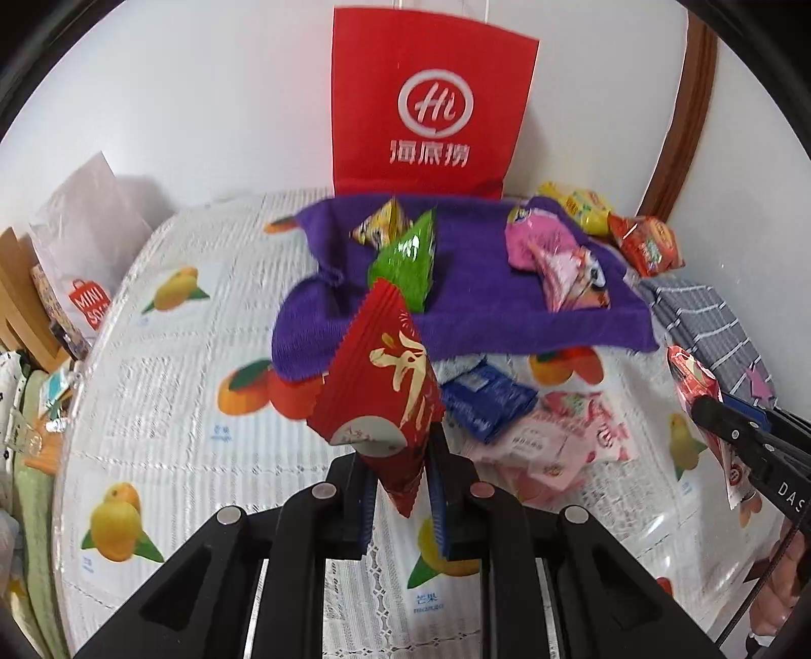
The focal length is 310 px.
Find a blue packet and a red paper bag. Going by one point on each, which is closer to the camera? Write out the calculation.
Blue packet: pixel (482, 399), depth ≈ 19.2 cm
Red paper bag: pixel (429, 92), depth ≈ 24.5 cm
Compare the depths: 19.2 < 24.5
Closer: blue packet
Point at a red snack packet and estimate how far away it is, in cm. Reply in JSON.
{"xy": [378, 403], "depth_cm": 7.5}
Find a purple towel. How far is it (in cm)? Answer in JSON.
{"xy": [502, 300], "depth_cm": 28.3}
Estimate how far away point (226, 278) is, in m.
0.279
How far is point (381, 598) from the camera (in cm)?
13.3
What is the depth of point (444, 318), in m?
0.217
